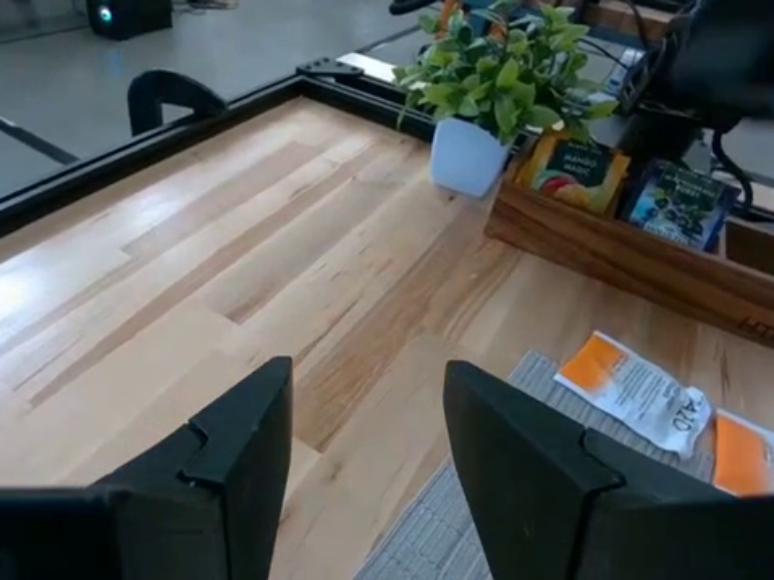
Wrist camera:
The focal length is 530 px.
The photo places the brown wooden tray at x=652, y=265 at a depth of 0.38 metres.
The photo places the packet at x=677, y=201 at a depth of 0.39 metres.
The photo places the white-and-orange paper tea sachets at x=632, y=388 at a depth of 0.32 metres.
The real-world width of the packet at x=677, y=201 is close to 0.06 metres.
